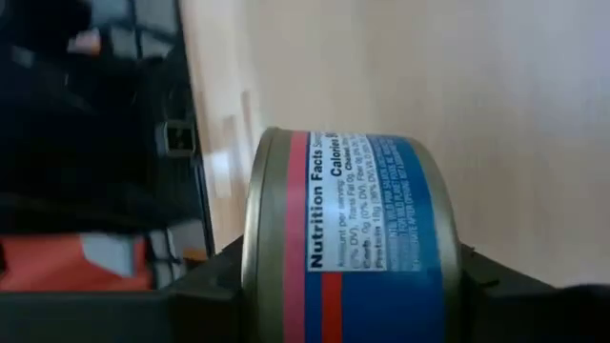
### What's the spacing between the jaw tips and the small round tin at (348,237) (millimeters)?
45 millimeters.

